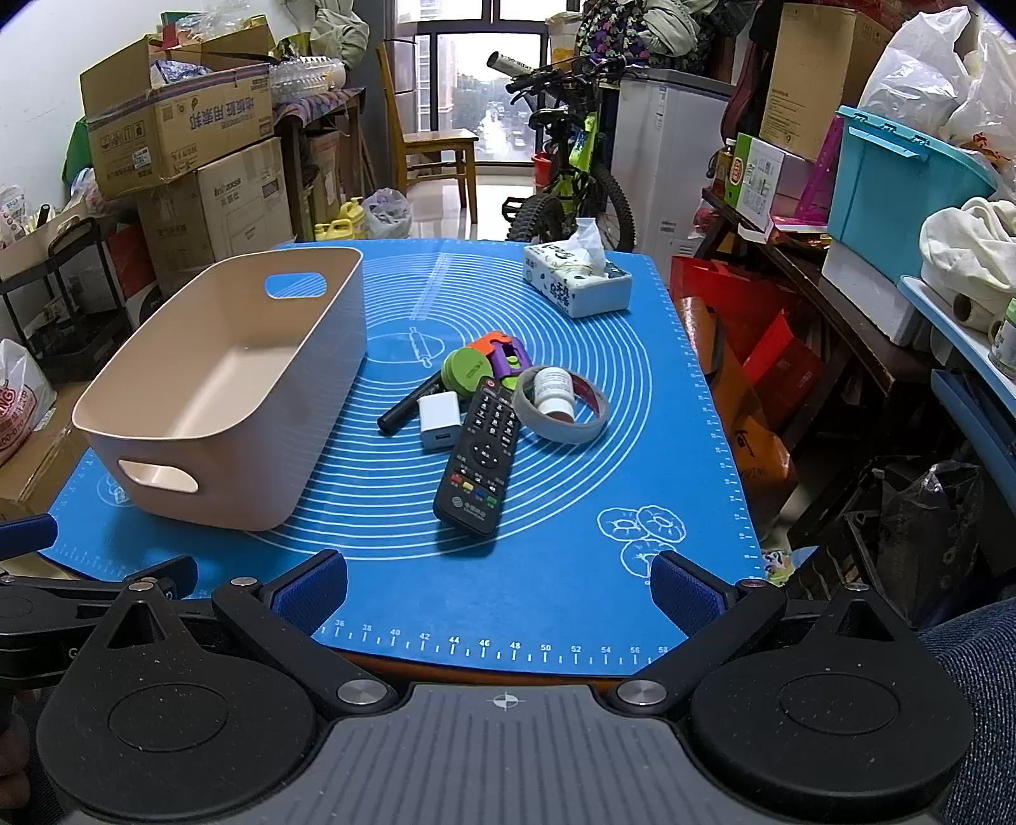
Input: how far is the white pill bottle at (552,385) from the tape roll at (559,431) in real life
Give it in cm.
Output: Straight line: 4.5 centimeters.
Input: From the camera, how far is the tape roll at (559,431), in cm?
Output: Roughly 40.4 centimeters.
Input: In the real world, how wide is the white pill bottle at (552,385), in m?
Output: 0.036 meters or so.
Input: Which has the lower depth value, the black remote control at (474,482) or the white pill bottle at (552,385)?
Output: The black remote control is nearer.
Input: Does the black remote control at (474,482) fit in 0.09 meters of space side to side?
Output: yes
